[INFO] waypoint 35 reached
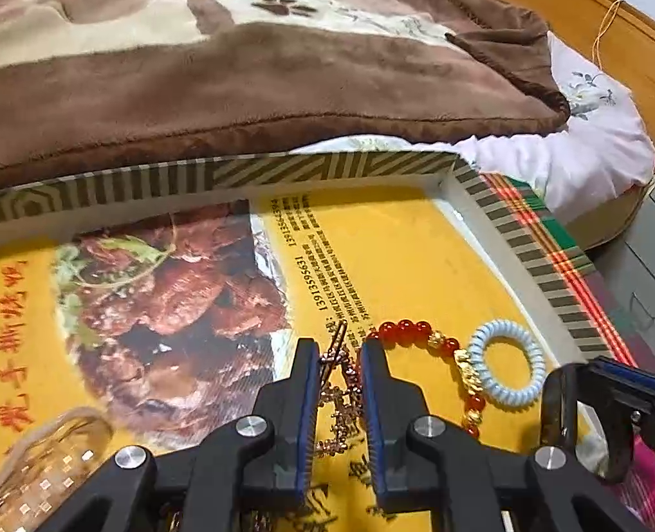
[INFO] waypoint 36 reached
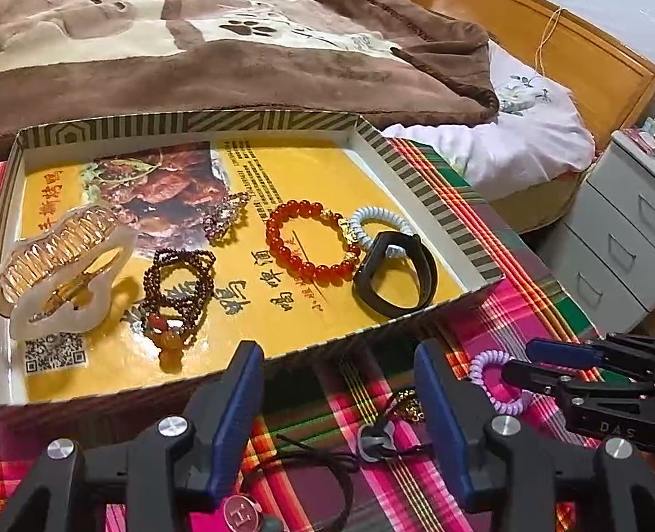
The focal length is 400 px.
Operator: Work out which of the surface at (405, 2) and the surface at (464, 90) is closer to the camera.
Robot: Going with the surface at (464, 90).
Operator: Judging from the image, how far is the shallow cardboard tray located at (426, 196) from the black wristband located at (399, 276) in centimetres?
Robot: Best guess: 8.5 cm.
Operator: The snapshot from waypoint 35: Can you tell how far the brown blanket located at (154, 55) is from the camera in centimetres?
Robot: 40.8 cm.
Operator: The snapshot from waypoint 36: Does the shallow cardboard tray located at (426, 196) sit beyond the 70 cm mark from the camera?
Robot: No
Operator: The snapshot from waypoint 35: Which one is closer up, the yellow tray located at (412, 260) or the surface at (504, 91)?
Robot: The nearer one is the yellow tray located at (412, 260).
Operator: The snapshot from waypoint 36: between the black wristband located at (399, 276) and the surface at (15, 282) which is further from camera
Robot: The black wristband located at (399, 276) is more distant.
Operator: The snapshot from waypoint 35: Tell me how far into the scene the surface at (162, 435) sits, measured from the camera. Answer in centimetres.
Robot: Roughly 13.9 cm.
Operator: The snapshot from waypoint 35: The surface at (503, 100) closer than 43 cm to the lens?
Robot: No
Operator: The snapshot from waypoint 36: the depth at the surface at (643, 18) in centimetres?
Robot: That's 86.8 cm.
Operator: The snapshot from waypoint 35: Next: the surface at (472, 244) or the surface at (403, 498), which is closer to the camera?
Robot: The surface at (403, 498) sits closer.
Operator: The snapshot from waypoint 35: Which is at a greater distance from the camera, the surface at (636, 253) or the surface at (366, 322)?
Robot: Probably the surface at (636, 253).
